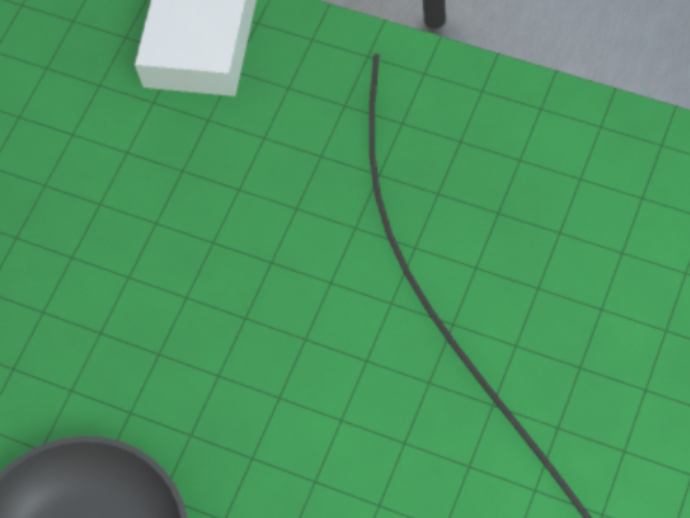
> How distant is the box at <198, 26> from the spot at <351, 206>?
approximately 13.0cm
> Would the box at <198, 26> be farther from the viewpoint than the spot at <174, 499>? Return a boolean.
true
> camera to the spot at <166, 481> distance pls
approximately 70.9cm
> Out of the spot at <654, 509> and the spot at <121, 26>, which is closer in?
the spot at <654, 509>
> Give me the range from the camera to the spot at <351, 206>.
approximately 78.8cm
